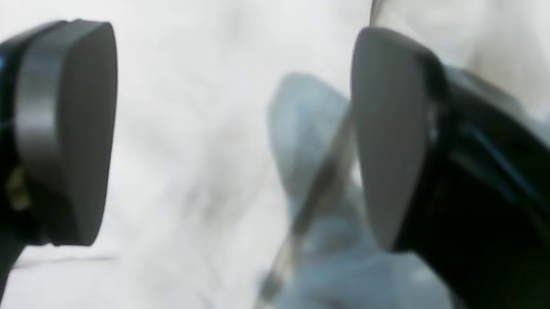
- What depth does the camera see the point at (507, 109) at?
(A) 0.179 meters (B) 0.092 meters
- A
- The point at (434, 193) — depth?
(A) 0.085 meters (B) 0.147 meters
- A
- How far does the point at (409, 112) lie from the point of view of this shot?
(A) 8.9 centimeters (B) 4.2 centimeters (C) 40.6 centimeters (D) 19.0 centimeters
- A
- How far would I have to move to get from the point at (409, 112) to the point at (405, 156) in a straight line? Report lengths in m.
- 0.007 meters.
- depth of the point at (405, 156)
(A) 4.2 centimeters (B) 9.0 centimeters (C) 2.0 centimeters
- B
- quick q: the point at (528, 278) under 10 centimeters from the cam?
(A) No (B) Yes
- B
